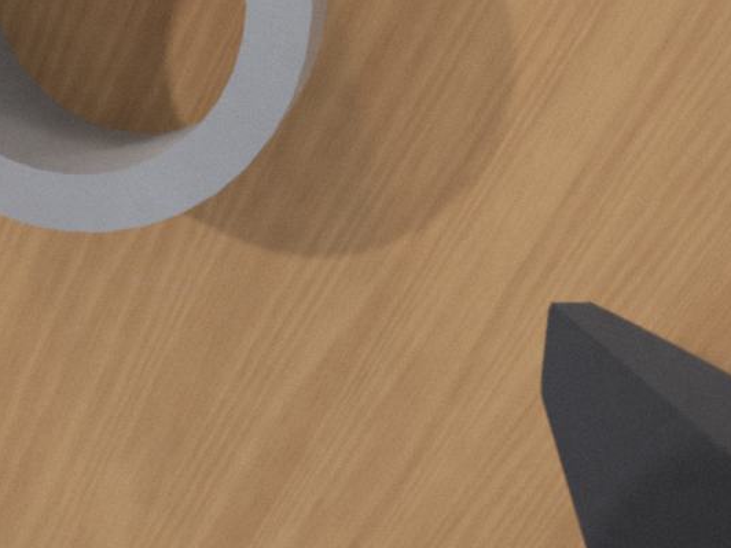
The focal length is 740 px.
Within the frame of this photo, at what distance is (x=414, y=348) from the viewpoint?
8.90 inches

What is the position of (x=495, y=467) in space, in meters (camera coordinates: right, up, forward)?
(0.041, -0.062, 0.241)

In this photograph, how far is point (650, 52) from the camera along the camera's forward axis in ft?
0.634

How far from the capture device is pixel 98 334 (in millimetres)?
226

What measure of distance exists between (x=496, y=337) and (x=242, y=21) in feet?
0.382

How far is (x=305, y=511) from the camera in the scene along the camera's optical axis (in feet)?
0.816

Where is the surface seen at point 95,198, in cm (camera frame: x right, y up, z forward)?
(-5.9, 1.7, 16.0)

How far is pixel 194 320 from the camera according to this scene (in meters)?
0.224

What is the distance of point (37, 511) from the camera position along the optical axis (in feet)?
0.823

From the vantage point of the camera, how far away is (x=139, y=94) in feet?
0.651

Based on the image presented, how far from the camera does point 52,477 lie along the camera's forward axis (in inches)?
9.67

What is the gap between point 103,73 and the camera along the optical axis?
19.7 centimetres

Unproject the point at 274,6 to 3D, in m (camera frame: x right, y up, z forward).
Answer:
(-0.018, 0.054, 0.145)
